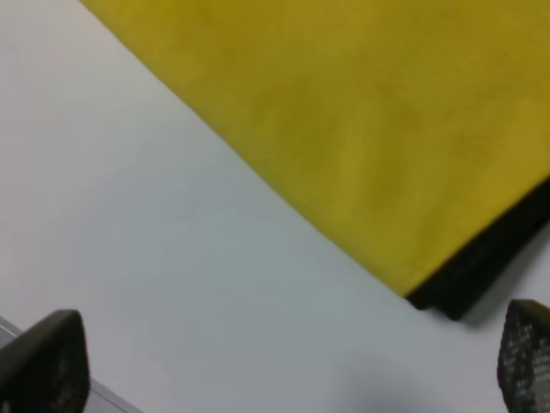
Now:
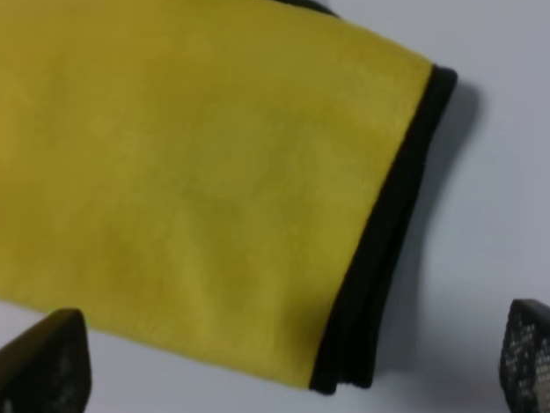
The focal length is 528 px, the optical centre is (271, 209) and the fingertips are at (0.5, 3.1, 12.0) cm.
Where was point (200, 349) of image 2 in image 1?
[328, 223]
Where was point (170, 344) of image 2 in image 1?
[304, 206]
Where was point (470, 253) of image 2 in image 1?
out of view
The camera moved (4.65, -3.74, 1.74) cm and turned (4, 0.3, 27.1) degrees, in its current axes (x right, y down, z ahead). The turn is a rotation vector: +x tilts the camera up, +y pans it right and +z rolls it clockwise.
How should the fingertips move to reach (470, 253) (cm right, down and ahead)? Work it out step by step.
In image 1: out of view, so can't triangulate
Estimated depth ≈ 20.9 cm
Right of the camera = (x - centre x) × depth / focal length = (470 - 271) × 20.9 / 528 = 7.9 cm
Down from the camera = (y - centre y) × depth / focal length = (253 - 209) × 20.9 / 528 = 1.7 cm
From the fingertips = (right, down, depth) - fingertips = (7.9, 1.7, 20.9) - (0.5, 3.1, 12.0) = (7.4, -1.4, 8.9) cm
Would closing now pinch that exact spot? no
